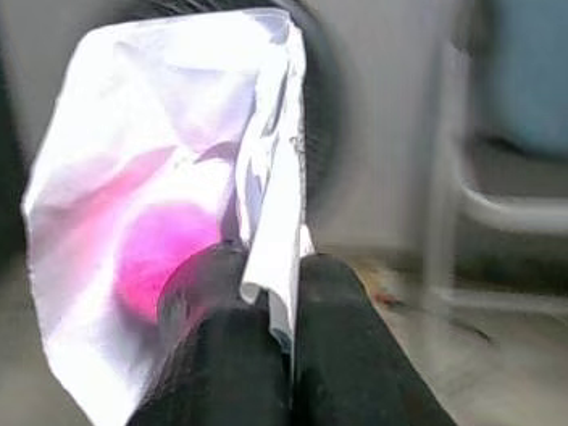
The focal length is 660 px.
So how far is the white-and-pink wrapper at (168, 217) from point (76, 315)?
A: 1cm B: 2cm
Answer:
B
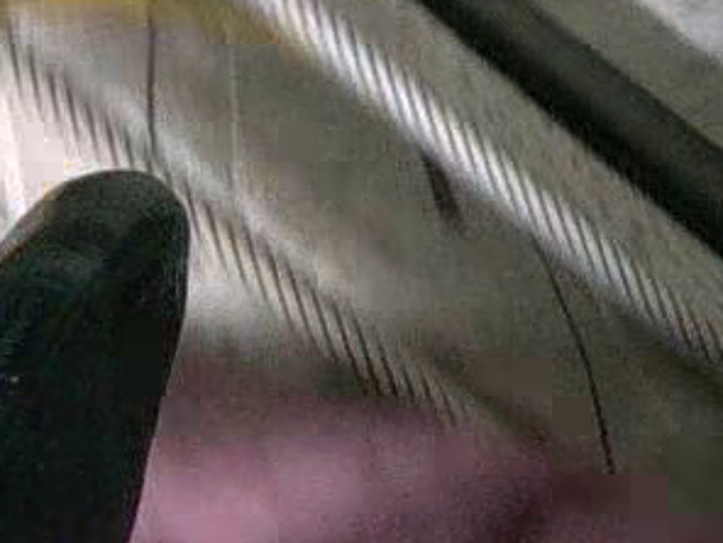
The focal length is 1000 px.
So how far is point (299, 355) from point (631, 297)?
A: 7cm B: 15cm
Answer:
A
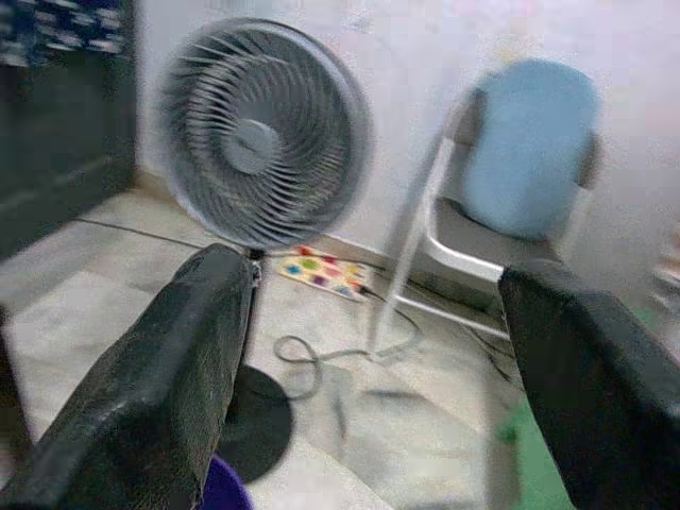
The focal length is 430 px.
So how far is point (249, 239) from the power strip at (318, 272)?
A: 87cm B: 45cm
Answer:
A
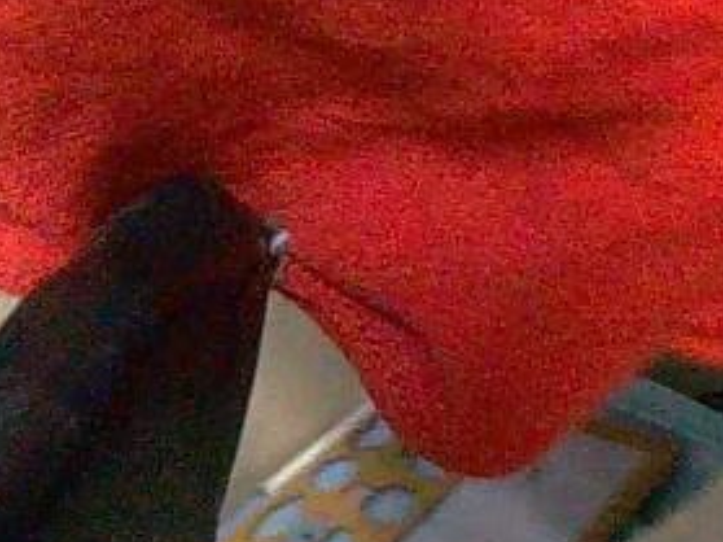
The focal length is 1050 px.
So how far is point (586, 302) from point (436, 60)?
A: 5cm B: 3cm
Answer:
B
